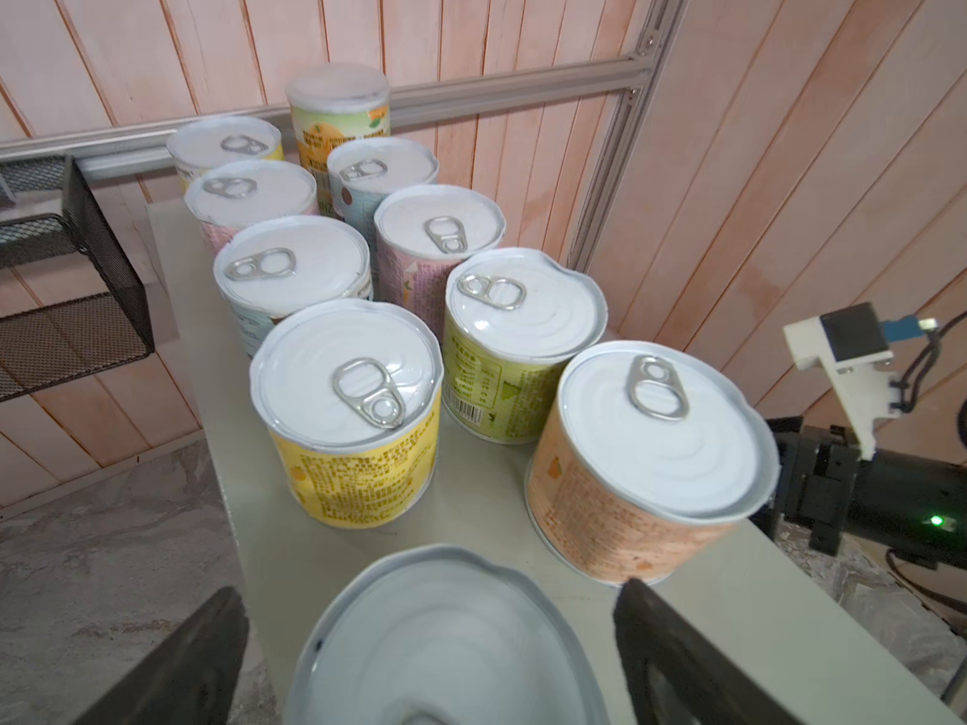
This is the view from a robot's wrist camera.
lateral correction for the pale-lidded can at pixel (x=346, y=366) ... left
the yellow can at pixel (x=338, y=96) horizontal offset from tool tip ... 5.9 cm left
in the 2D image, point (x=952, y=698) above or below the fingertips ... below
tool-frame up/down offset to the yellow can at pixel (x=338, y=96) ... 12.2 cm up
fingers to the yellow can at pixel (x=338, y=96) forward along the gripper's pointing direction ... 27.0 cm
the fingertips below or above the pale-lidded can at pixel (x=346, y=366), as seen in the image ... below
